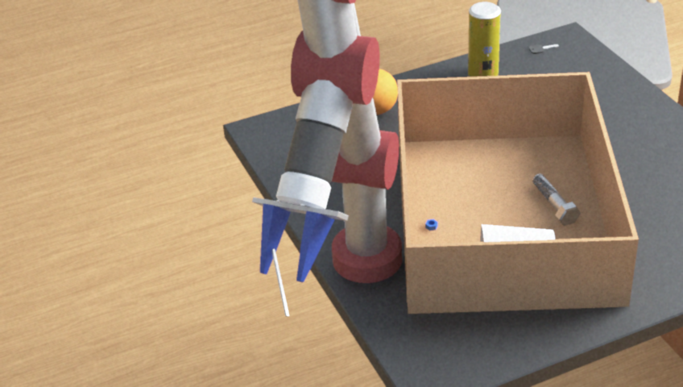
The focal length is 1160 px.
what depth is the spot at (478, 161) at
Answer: about 6.0 ft
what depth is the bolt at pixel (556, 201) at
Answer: about 5.6 ft
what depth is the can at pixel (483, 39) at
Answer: about 6.4 ft
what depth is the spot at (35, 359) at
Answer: about 9.3 ft
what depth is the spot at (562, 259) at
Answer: about 5.0 ft
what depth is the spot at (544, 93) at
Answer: about 6.0 ft
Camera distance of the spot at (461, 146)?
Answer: about 6.2 ft
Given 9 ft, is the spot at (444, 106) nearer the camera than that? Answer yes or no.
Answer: yes
